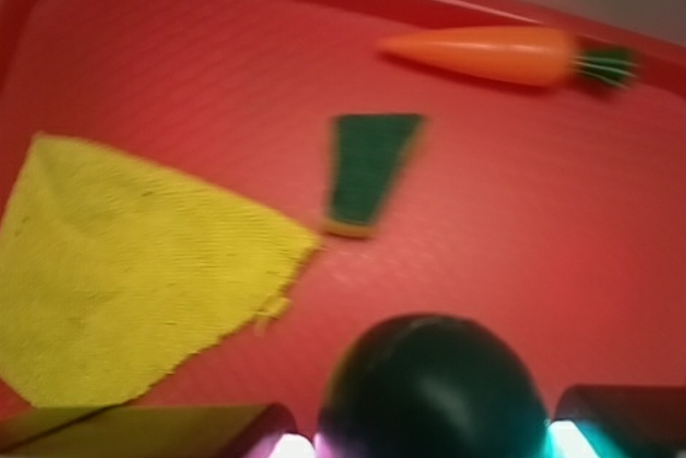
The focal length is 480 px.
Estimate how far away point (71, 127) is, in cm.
21.7
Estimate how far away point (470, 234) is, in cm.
23.8
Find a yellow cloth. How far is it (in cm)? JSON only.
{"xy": [119, 262], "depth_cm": 21.6}
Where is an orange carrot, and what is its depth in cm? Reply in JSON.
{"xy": [497, 55], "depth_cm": 23.0}
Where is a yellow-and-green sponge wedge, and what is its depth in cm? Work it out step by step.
Position in the image: (366, 167)
Opposite edges: (370, 225), (378, 115)
Size in the image = sqrt((378 - 370)**2 + (225 - 115)**2) = 110 px
Real size ~ 5.4 cm
Depth = focal length * real size / size in the image = 480 * 5.4 / 110 = 23.6 cm
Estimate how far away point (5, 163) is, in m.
0.212
